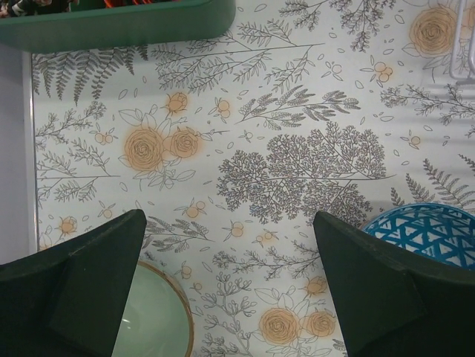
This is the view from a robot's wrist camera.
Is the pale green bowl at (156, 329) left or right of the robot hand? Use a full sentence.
To grasp the pale green bowl at (156, 329), the jaws have to slide left.
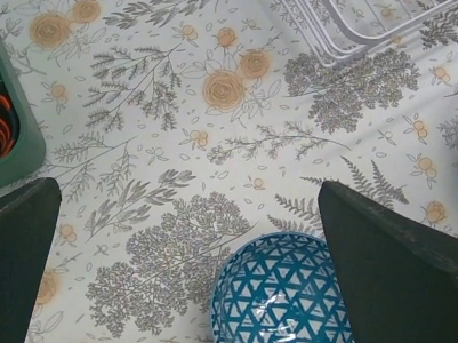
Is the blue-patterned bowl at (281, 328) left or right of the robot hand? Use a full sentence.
To grasp the blue-patterned bowl at (281, 328), the jaws have to slide right.
